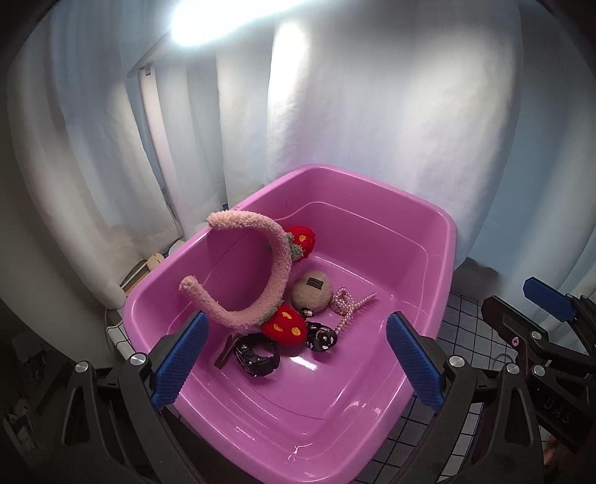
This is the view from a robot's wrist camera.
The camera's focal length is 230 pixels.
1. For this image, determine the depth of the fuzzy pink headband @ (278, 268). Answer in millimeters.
~312 mm
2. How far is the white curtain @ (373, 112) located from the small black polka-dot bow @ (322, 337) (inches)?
~12.7 in
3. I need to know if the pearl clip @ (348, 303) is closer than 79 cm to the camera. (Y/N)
Y
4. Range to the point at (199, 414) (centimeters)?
~11.0 cm
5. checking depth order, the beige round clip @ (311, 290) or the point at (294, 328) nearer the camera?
the point at (294, 328)
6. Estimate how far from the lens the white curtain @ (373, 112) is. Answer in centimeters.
~27.2 cm
